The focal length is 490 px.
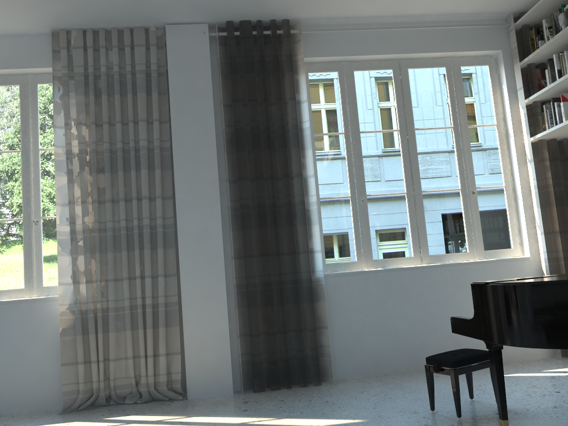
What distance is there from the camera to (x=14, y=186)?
4.29 meters

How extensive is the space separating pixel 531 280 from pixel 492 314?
25 centimetres

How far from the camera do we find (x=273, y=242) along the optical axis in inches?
169

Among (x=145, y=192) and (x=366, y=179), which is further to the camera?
(x=366, y=179)

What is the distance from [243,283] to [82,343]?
138 centimetres

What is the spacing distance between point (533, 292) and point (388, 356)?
2.27 meters

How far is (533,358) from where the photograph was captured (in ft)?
14.5

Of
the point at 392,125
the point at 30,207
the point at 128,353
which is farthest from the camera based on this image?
the point at 392,125

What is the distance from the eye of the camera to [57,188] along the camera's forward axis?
414cm

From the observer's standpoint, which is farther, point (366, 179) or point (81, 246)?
point (366, 179)

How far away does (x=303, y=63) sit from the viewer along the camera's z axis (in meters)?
4.50

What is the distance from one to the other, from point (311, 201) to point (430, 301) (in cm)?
139

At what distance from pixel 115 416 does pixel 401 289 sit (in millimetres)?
2561

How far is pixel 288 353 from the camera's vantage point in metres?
4.11

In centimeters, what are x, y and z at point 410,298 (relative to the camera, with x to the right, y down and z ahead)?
(112, 71, 438)

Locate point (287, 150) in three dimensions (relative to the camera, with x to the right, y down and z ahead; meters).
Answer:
(0.03, -0.60, 4.31)

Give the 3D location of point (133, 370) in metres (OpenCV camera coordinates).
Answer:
(-1.22, 1.23, 3.99)

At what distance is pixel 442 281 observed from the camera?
14.5 feet

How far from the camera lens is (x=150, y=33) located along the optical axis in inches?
172

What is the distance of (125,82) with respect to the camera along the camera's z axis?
4.35 metres

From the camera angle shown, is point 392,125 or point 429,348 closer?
point 429,348

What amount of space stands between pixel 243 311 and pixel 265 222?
0.79m

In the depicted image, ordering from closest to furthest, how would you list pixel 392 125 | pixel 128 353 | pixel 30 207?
pixel 128 353 → pixel 30 207 → pixel 392 125
